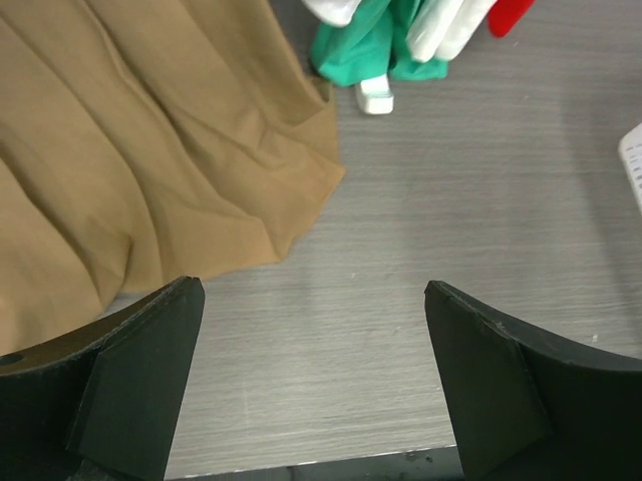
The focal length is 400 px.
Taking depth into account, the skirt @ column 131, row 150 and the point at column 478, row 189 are 0.338m apart.
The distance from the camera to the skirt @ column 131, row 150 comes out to 0.265m.
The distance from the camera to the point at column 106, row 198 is 0.287m.
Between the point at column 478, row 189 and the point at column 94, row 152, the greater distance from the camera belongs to the point at column 478, row 189.
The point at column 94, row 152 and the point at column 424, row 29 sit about 0.272m from each other.
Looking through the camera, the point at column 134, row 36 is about 0.202m away.
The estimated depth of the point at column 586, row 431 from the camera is 0.062m.
